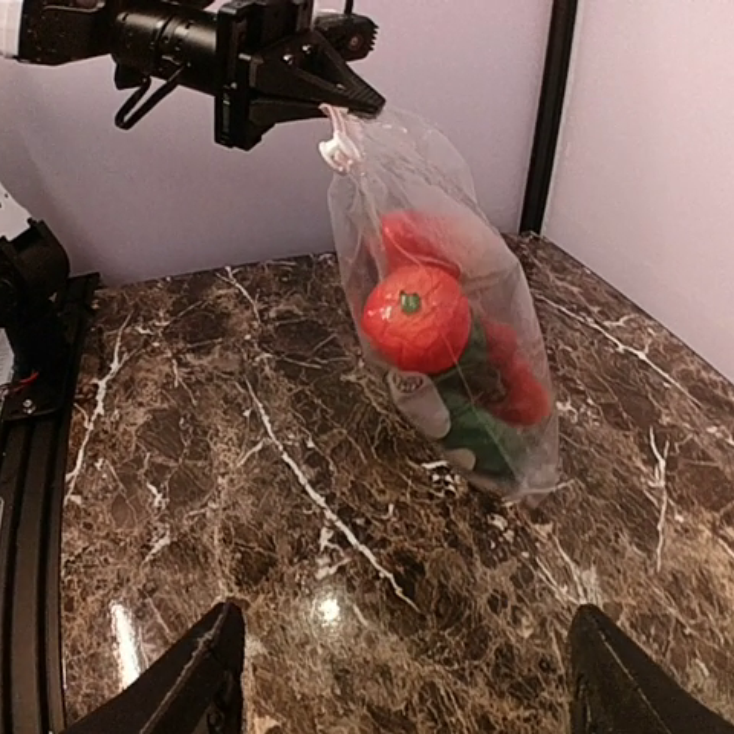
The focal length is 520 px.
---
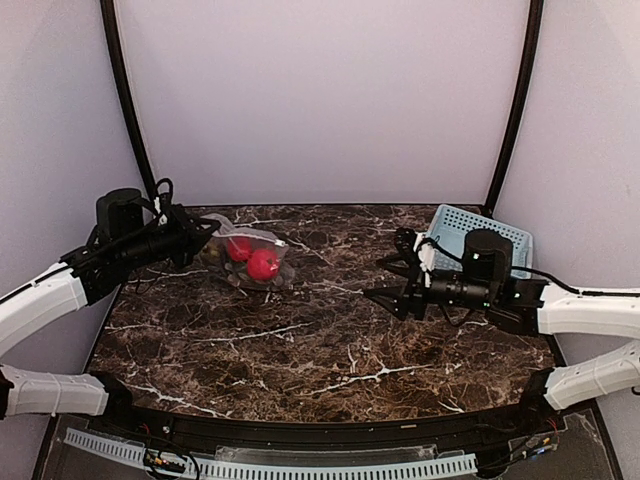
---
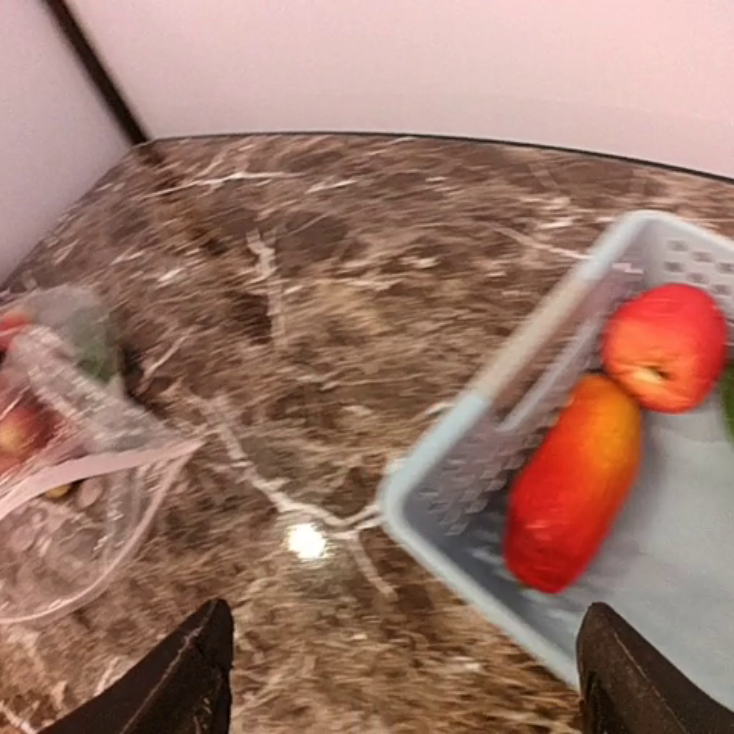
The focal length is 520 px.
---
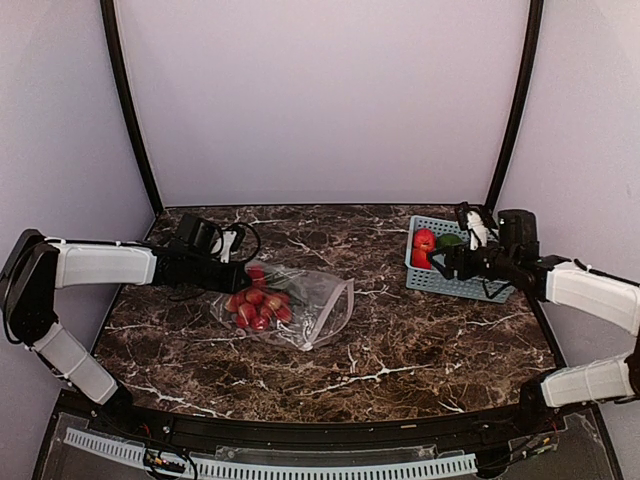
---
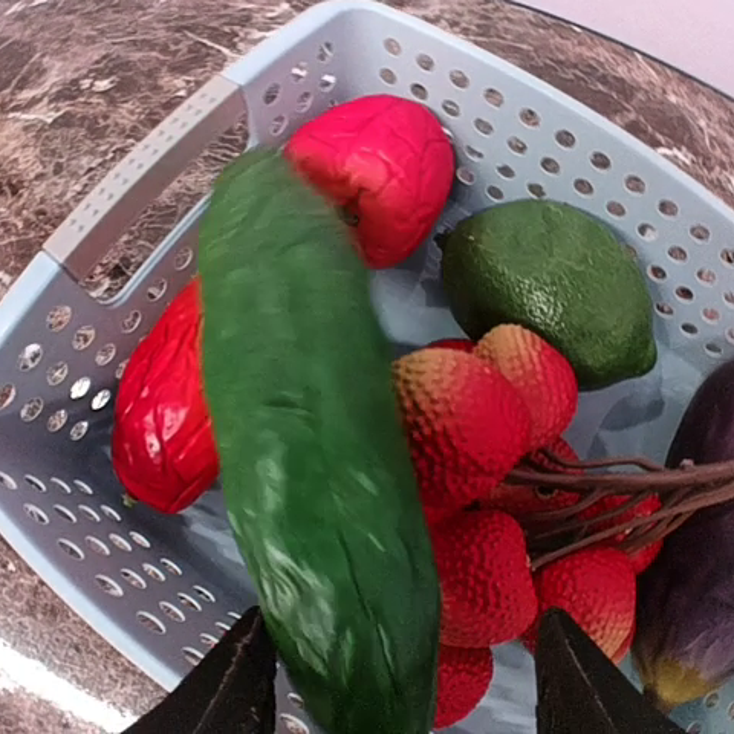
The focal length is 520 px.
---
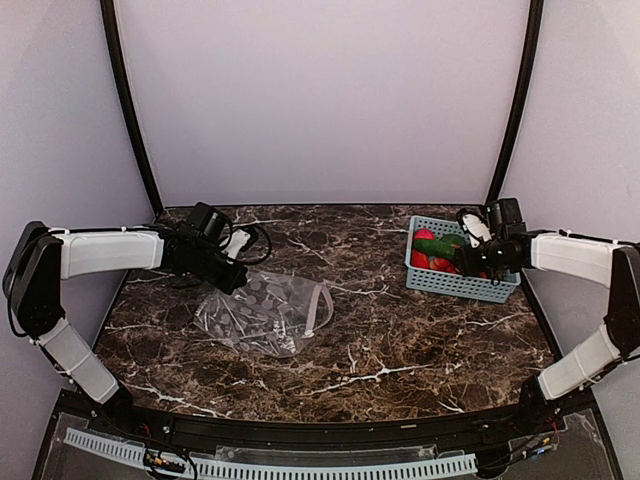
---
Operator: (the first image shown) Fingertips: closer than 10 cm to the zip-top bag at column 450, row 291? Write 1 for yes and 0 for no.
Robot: 0
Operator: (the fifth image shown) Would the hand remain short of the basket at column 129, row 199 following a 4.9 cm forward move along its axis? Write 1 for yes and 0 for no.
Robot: 1
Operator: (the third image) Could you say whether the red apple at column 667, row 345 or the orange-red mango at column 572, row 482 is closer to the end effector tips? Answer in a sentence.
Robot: Considering the red apple at column 667, row 345 and the orange-red mango at column 572, row 482, the one nearest the gripper tips turns out to be the orange-red mango.
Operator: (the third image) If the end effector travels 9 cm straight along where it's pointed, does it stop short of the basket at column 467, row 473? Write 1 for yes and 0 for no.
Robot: 1
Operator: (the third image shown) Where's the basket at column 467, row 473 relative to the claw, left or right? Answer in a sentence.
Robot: To line up with the basket at column 467, row 473, the gripper must shift right.
